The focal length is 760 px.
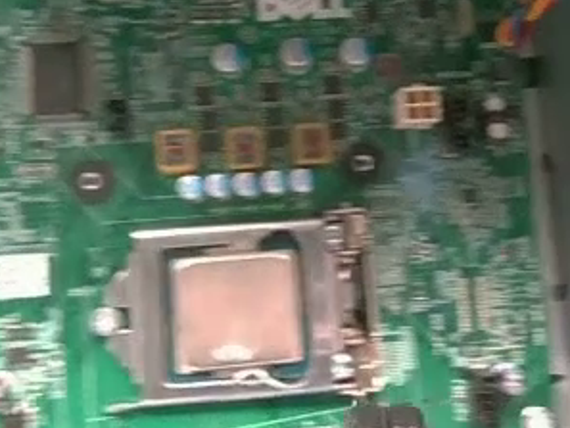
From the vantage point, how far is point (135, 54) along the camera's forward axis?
0.213m

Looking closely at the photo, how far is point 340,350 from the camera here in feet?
0.689

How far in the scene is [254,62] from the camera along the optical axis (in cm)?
21.5

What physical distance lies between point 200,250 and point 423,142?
69mm

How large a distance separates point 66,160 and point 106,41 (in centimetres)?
3.5

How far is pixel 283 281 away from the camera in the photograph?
20.8 cm

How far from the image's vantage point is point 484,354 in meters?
0.215

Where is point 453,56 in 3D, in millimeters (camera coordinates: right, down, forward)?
(50, -46, 217)

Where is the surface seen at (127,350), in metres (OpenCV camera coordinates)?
(-0.041, 0.036, 0.209)

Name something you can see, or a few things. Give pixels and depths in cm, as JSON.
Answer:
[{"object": "cpu", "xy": [237, 315], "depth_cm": 20.7}]

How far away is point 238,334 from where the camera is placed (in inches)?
8.13

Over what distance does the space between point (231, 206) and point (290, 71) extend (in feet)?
0.136

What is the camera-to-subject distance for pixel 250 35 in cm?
21.4

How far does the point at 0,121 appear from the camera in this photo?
211 millimetres

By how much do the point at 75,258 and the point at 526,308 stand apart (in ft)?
0.414
